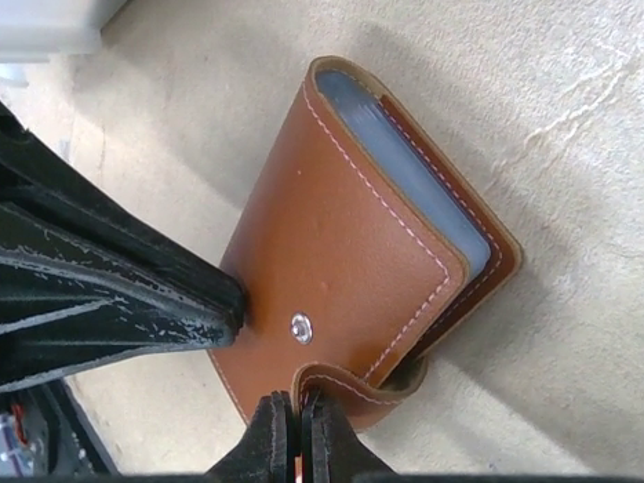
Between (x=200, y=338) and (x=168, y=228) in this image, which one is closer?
(x=200, y=338)

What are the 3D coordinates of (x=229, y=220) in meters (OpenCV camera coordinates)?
(-0.036, -0.008, 0.231)

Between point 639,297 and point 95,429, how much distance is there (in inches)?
14.79

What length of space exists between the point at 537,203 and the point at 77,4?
0.703 feet

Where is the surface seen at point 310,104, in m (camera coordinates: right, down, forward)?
(-0.003, -0.033, 0.148)

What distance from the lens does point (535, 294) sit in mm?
140

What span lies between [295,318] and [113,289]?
49 millimetres

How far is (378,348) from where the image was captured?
13.9 centimetres

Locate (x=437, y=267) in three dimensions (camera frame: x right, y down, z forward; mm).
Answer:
(24, 5, 123)

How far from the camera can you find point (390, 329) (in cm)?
13.5

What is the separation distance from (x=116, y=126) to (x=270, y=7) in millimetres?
132

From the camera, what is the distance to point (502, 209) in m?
0.14

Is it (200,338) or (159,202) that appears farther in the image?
(159,202)

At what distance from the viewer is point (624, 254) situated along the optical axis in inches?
4.88

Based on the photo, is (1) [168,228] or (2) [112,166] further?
(2) [112,166]

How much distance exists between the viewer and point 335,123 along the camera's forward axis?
0.14 m

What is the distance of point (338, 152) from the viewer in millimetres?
141

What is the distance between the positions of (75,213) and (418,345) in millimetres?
97

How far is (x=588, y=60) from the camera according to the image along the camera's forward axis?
0.404 ft

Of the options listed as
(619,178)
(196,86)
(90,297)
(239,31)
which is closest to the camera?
(619,178)

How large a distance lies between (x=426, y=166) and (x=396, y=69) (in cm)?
3.1

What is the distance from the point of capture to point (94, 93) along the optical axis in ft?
1.00

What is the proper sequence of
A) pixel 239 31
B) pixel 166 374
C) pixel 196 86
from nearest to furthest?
pixel 239 31, pixel 196 86, pixel 166 374
